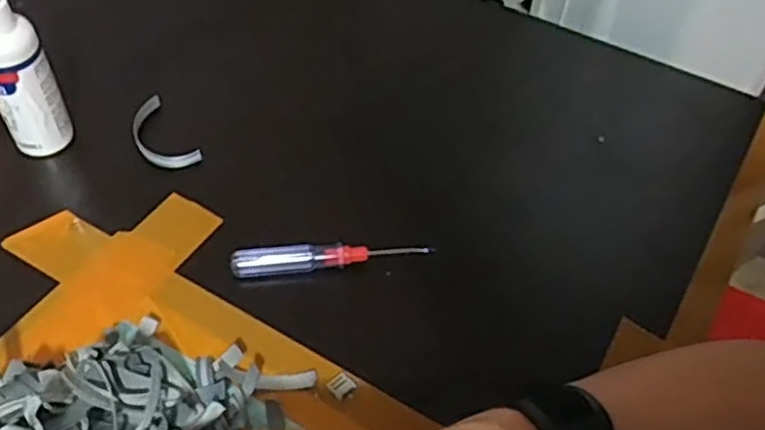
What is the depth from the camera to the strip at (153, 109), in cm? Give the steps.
Edges: (145, 100), (195, 166)
True size parallel to the image plane ≈ 5.8 cm
Apparent size = sqrt((195 - 145)^2 + (166 - 100)^2) = 83 px
Focal length ≈ 730 px
Depth = focal length * true size / apparent size = 730 * 5.8 / 83 = 51.0 cm
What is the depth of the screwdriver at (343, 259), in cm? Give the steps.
Edges: (230, 265), (429, 247)
True size parallel to the image plane ≈ 12.1 cm
Apparent size = sqrt((429 - 230)^2 + (265 - 247)^2) = 200 px
Depth = focal length * true size / apparent size = 730 * 12.1 / 200 = 44.2 cm
